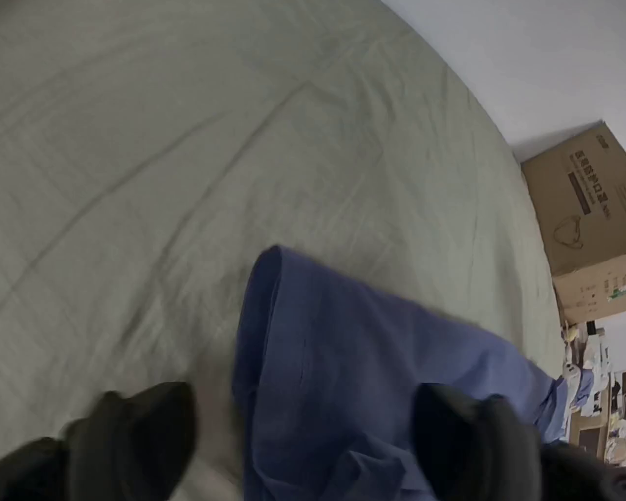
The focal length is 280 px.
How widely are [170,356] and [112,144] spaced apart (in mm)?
105

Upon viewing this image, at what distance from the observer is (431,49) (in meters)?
0.714

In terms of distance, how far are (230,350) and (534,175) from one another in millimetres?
1331

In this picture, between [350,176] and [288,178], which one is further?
[350,176]

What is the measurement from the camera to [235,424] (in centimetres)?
10.3

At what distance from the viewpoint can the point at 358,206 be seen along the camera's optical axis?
0.194 metres

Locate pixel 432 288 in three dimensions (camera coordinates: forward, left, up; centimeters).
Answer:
(21.9, -10.1, -3.1)

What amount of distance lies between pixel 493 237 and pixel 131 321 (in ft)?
1.452

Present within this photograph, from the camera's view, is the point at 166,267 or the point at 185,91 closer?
the point at 166,267

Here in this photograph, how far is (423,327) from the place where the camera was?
184mm

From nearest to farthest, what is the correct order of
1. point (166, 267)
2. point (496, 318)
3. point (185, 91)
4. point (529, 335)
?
point (166, 267)
point (185, 91)
point (496, 318)
point (529, 335)

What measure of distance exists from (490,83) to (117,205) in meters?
1.185

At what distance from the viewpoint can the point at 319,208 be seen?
0.564 feet

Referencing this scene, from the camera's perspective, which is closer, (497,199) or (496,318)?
(496,318)

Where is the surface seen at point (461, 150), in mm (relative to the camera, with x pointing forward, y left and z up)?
(400, -244, 166)

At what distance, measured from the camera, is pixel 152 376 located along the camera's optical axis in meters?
0.091

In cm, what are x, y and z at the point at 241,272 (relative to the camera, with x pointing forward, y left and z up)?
(12.8, 3.4, -1.1)

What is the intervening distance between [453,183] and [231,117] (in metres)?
0.286

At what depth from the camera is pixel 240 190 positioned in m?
0.143

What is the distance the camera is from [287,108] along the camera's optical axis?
0.187 m

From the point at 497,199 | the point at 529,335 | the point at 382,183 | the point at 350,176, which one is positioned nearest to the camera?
the point at 350,176

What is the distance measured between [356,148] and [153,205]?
16.3 centimetres

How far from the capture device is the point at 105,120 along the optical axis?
0.109 m
